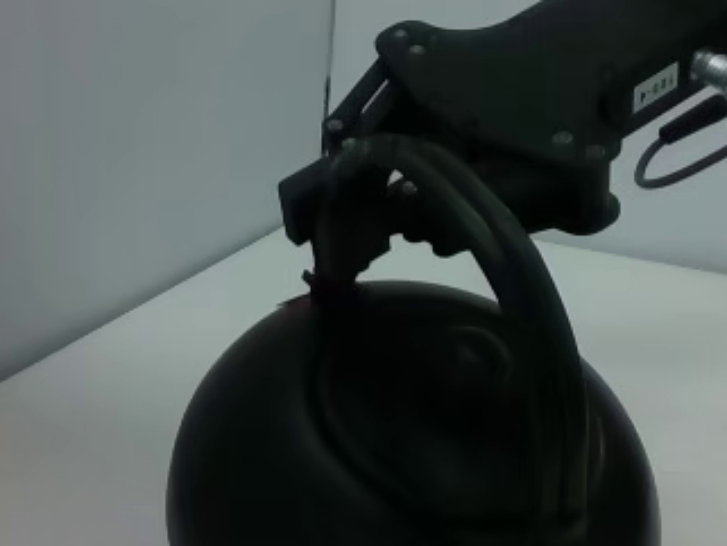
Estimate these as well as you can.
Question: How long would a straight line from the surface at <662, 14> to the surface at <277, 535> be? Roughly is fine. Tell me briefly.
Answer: Around 17 centimeters.

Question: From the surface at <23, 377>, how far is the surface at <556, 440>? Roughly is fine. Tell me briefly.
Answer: roughly 40 centimeters

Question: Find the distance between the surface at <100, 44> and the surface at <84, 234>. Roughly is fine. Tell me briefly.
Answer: I'd say 10 centimeters.

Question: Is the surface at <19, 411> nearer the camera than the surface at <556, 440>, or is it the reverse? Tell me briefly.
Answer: The surface at <556, 440> is nearer.

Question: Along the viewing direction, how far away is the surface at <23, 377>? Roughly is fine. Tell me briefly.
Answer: Around 66 centimeters.

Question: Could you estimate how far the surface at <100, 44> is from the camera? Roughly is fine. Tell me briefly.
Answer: I'd say 68 centimeters.

